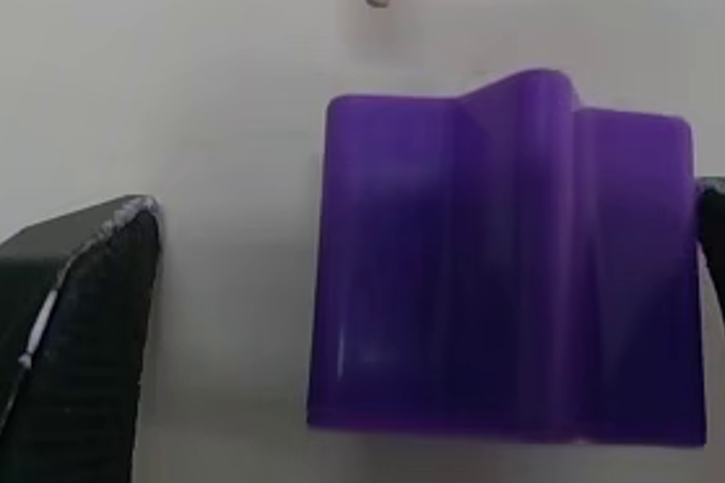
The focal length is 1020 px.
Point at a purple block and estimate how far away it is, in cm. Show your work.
Position in the image: (505, 229)
Endpoints: (320, 248), (696, 261)
Apparent size = √((696 − 320)² + (261 − 248)²) = 376 px
True size ≈ 3.3 cm
Distance = focal length × true size ÷ apparent size = 1020 × 3.3 ÷ 376 = 9.0 cm
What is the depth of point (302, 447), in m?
0.099
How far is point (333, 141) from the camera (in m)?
0.094
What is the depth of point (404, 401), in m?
0.087
